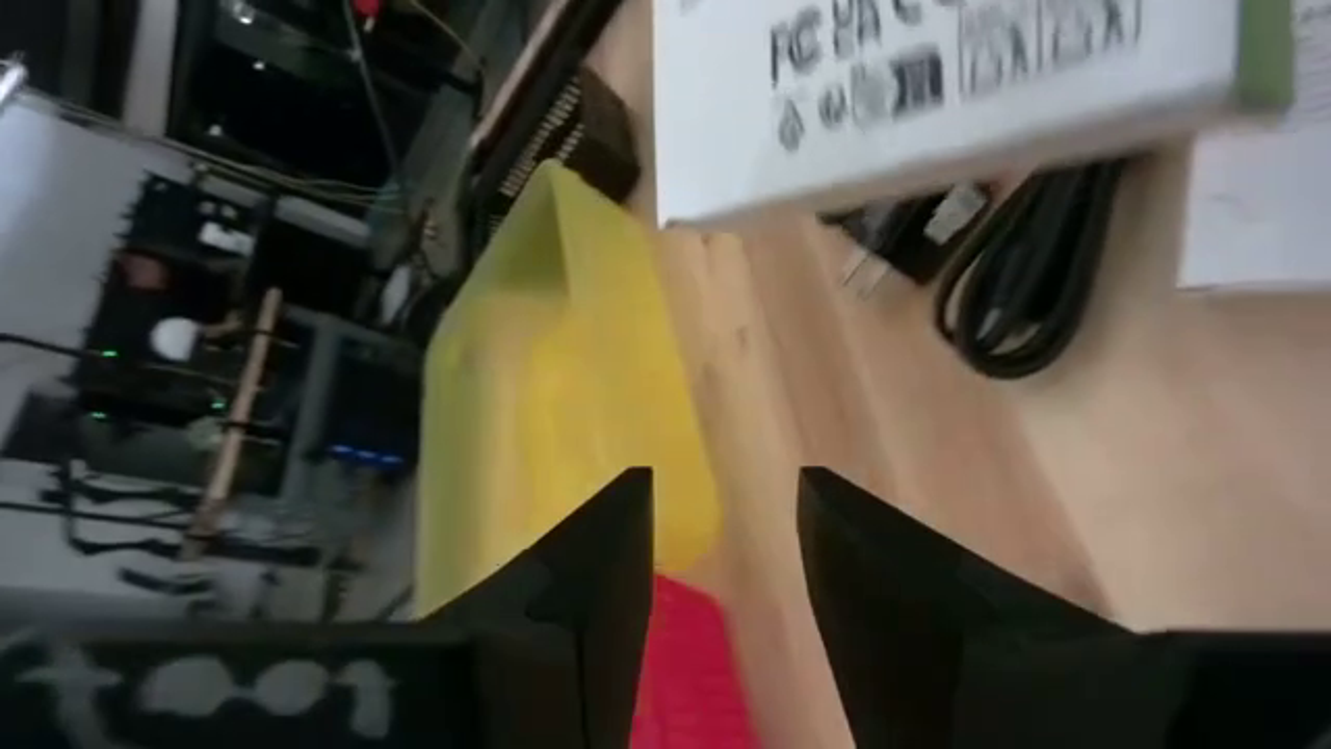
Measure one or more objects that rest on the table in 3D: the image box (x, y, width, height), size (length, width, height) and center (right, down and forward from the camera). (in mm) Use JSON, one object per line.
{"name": "black coiled cable", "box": [936, 160, 189, 221], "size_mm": [63, 41, 28], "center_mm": [108, -31, 191]}

